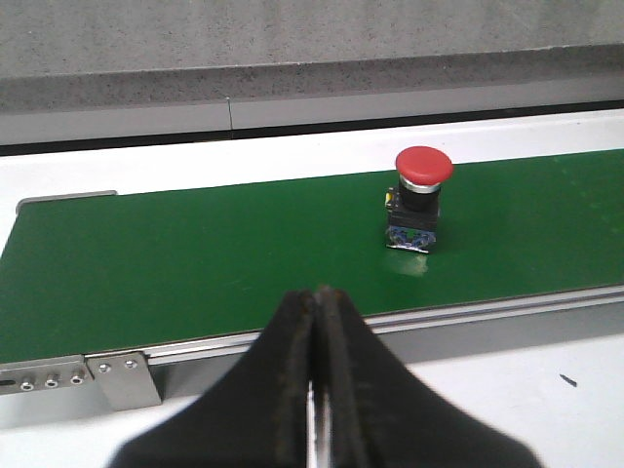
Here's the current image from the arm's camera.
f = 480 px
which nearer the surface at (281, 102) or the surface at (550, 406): surface at (550, 406)
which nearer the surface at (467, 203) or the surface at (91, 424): surface at (91, 424)
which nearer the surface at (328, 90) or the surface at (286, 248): surface at (286, 248)
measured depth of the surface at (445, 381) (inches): 14.0
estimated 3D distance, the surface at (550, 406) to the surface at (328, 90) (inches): 14.8
